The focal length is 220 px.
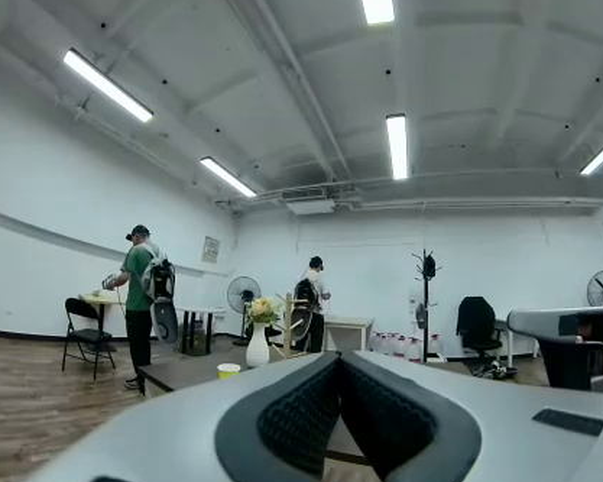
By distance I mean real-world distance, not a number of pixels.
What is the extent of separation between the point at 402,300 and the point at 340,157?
259.1cm

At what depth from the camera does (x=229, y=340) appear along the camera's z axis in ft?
14.092

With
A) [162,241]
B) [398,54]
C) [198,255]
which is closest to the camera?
[398,54]

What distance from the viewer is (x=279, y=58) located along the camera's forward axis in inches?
79.16

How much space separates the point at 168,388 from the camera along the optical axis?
1.892 feet

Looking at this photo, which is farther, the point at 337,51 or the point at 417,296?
the point at 417,296

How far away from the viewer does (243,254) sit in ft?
16.732

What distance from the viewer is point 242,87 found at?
2.309 metres

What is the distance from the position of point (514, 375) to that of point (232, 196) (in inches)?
222.95

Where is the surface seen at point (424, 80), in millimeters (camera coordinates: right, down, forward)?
(1466, -2042, 2104)

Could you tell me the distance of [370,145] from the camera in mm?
3288

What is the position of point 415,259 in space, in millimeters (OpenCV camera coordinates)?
(1967, 329, 3451)

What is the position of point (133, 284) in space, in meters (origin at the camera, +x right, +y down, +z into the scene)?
(-1.560, 0.390, 1.802)

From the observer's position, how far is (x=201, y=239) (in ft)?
14.697

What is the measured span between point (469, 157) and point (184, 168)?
5131 mm

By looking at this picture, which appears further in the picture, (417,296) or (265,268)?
(265,268)

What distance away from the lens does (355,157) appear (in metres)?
3.614

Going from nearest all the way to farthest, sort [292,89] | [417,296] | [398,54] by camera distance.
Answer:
[398,54] → [292,89] → [417,296]

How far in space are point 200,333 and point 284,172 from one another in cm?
346.1

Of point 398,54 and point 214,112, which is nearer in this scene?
point 398,54

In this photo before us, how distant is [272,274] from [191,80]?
3641mm

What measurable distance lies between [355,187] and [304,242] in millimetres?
1695

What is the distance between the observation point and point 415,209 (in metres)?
3.701
